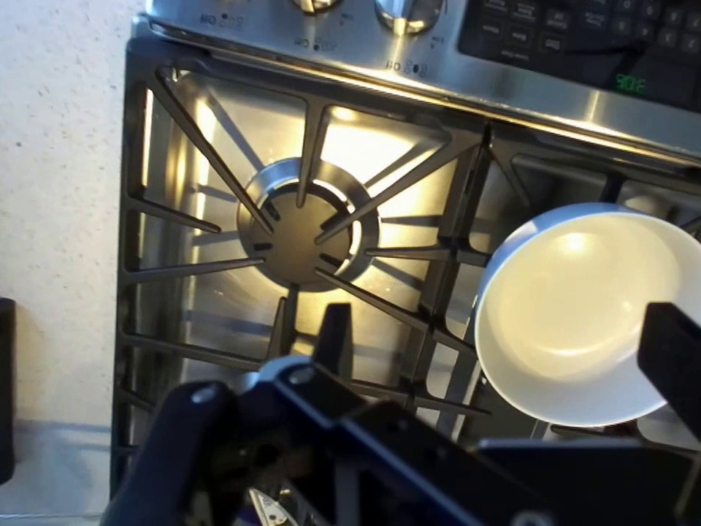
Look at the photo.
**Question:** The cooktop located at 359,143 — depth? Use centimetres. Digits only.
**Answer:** 45.3

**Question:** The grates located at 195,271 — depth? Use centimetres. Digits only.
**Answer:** 47.8

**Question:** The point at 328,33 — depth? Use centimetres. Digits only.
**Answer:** 40.3

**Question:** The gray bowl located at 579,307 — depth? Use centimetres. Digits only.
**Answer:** 44.0

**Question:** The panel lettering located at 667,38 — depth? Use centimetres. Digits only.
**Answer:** 39.9

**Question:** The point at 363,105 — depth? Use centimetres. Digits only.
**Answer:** 41.0

